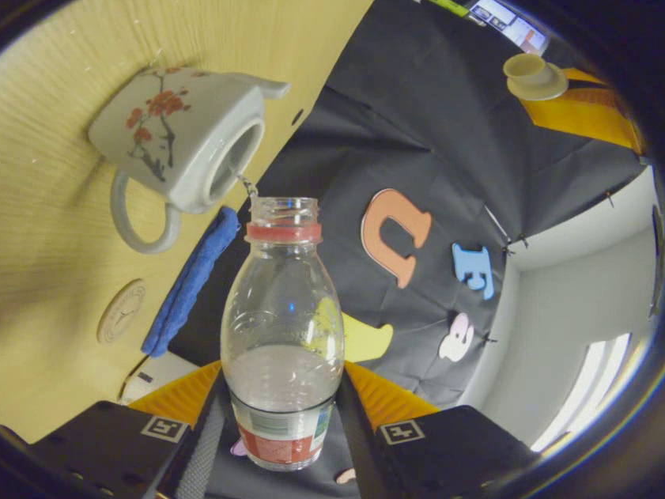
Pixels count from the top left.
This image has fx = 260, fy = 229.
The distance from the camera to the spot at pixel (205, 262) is 37 centimeters.
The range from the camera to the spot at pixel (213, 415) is 8 centimeters.
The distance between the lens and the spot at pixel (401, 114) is 85 centimeters.
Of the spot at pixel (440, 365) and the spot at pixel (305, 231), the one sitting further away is the spot at pixel (440, 365).
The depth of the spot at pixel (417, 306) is 87 centimeters.
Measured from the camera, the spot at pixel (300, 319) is 10 centimeters away.
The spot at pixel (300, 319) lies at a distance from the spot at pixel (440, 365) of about 106 centimeters.
